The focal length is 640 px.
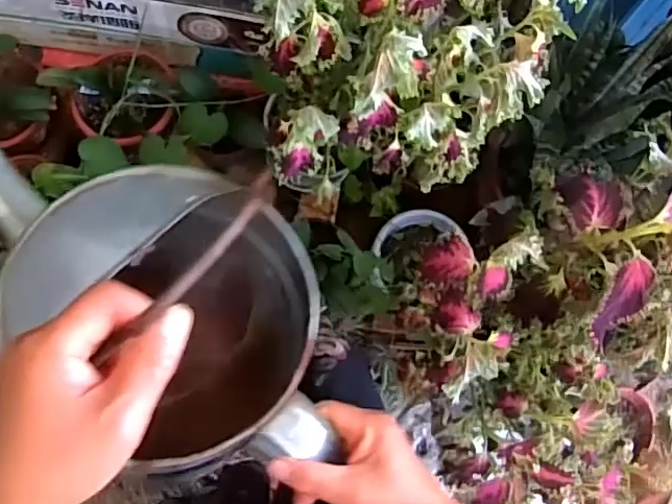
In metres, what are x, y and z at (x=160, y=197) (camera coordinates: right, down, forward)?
(-0.122, -0.038, 0.436)

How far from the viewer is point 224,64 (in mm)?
1317

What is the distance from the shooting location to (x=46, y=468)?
245 mm

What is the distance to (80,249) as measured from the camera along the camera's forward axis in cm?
40.6

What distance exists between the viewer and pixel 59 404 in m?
0.242

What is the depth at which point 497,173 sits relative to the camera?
1.395m

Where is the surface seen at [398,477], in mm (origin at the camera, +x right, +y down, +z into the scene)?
(48, 148, 408)

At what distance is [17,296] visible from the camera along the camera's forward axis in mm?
390

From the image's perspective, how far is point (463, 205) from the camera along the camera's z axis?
1.516 metres

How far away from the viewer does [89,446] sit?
0.247 meters

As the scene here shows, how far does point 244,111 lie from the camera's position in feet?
4.085
